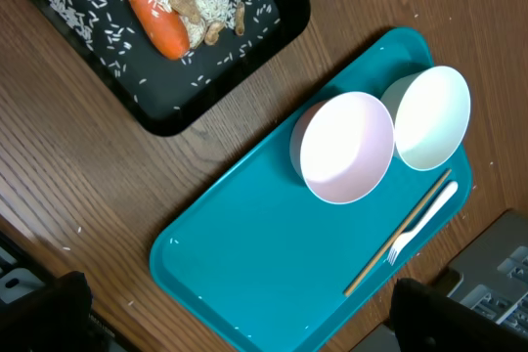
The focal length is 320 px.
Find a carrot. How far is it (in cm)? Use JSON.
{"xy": [165, 29], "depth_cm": 25.7}
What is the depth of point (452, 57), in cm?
41.6
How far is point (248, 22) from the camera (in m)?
0.305
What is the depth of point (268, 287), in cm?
40.8
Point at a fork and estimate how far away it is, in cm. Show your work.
Pixel: (450, 189)
Endpoints: (388, 258), (455, 181)
Apparent size = sqrt((455 - 388)^2 + (258 - 181)^2) = 102 px
Real size: about 15.2 cm
Distance = focal length * real size / apparent size = 320 * 15.2 / 102 = 47.7 cm
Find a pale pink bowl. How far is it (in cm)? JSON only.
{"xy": [343, 132], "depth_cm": 36.5}
